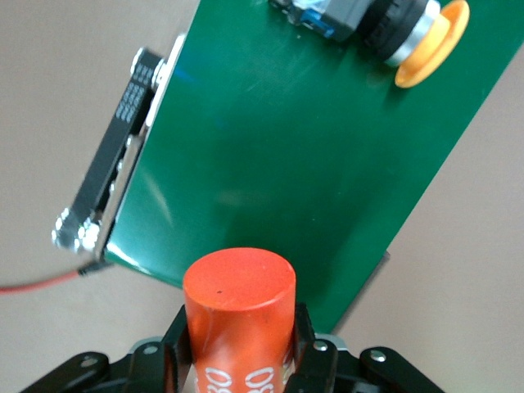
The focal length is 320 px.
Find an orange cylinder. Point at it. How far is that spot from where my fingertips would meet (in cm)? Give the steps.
Where the fingertips would meet: at (244, 320), depth ≈ 16.4 cm
Orange cylinder: at (239, 290), depth ≈ 12.0 cm
Ahead = object depth − fingertip depth = 12.0 − 16.4 = -4.4 cm
Right of the fingertips ≈ 0.1 cm
Down from the fingertips ≈ -2.8 cm
Distance = √(ahead² + right² + down²) = √((-4.4)² + 0.1² + (-2.8)²) = 5.2 cm
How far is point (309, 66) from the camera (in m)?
0.153
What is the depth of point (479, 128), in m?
0.236
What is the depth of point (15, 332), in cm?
27.5
